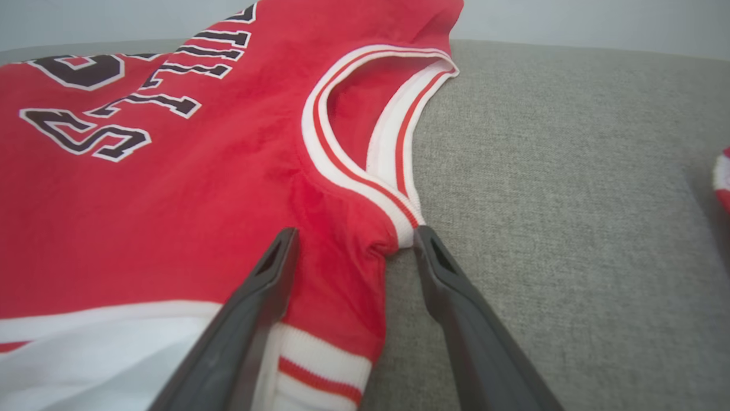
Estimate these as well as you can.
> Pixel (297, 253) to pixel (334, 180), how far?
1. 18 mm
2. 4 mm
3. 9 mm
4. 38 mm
4
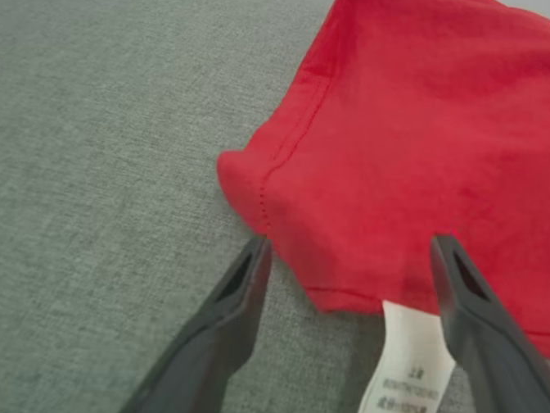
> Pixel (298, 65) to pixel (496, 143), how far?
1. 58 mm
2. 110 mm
2
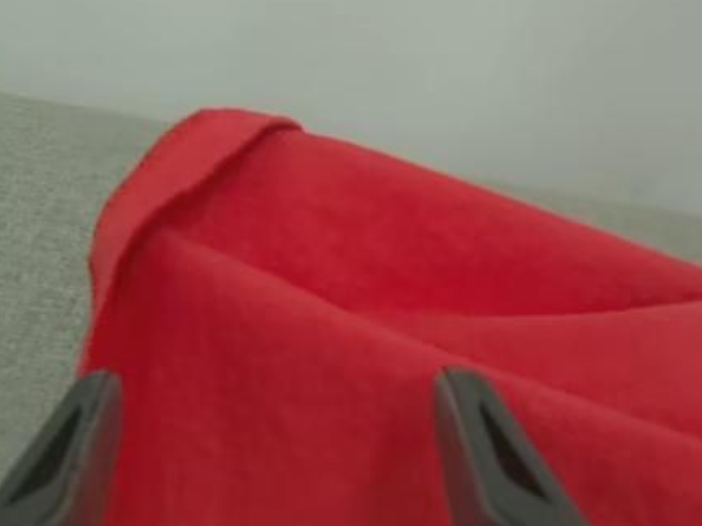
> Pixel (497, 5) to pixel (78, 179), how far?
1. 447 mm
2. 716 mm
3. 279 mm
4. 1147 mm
3
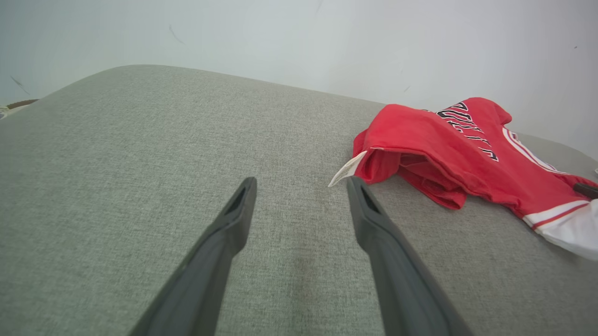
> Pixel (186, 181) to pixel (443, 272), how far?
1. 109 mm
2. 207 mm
2
